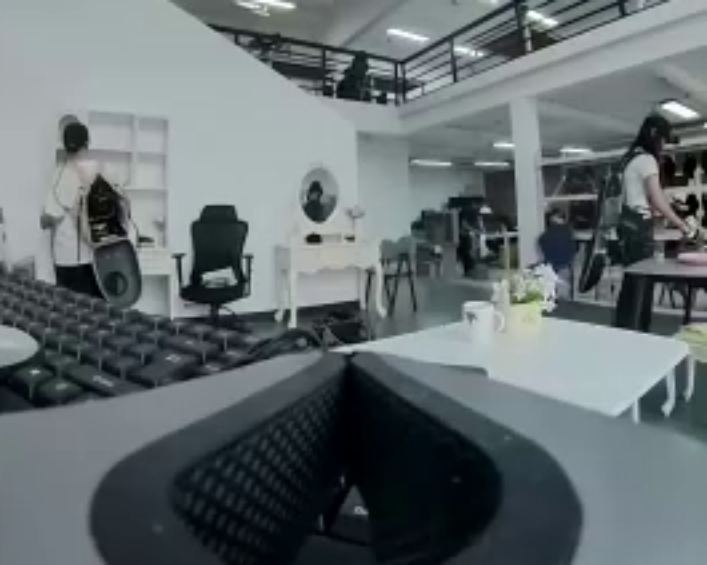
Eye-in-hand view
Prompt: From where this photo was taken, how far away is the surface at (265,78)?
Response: 3.534 m.

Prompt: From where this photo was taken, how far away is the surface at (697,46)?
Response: 2.336 m.

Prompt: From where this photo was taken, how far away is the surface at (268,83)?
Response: 3.561 m.

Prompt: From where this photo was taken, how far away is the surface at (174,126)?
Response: 3.177 m.

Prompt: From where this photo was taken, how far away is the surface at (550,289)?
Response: 1.008 m.

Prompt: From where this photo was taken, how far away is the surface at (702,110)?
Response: 4.163 m.

